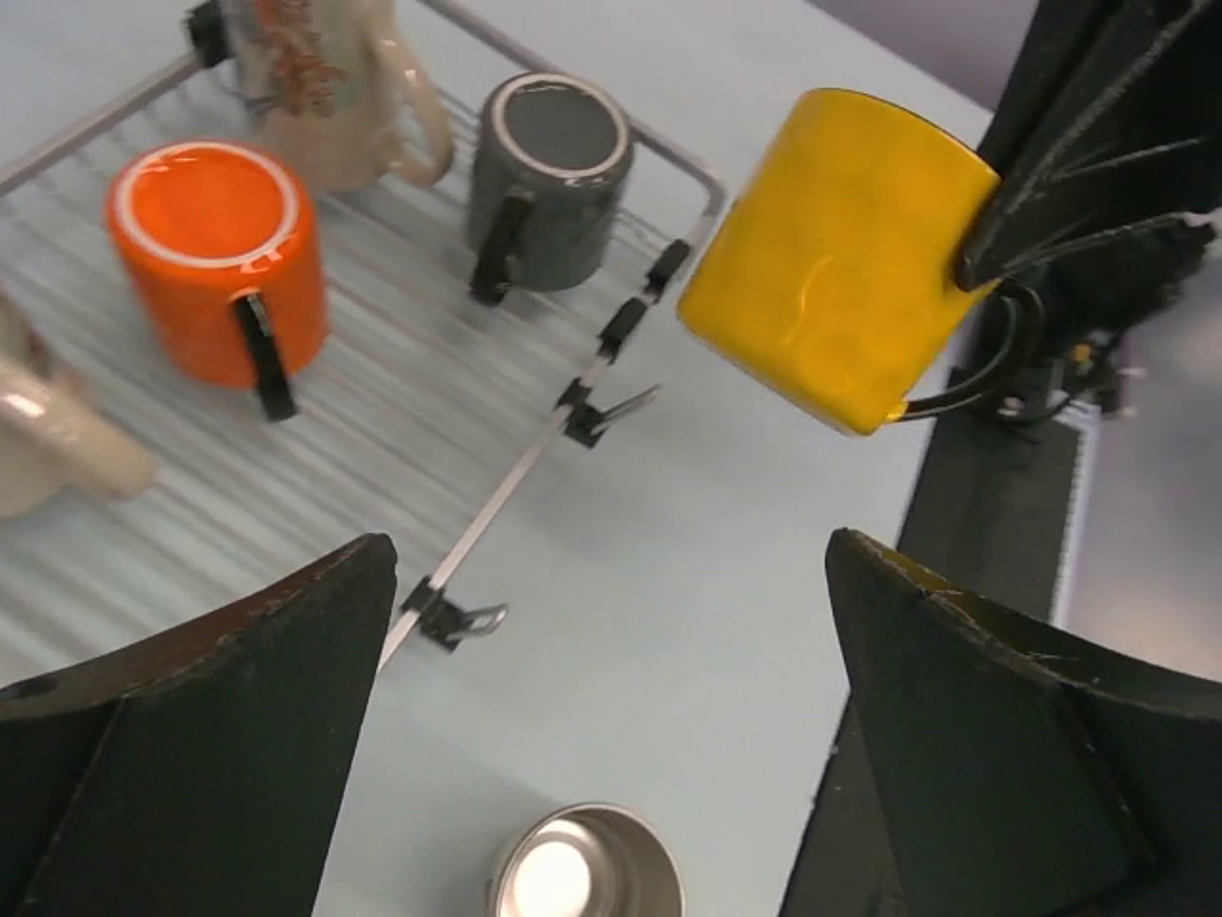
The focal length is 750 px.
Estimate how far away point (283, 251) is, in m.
0.323
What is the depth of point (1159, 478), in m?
0.592
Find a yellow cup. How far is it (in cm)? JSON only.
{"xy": [821, 287], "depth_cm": 22.6}
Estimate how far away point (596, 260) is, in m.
0.450
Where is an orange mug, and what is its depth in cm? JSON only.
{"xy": [214, 228], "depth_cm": 31.6}
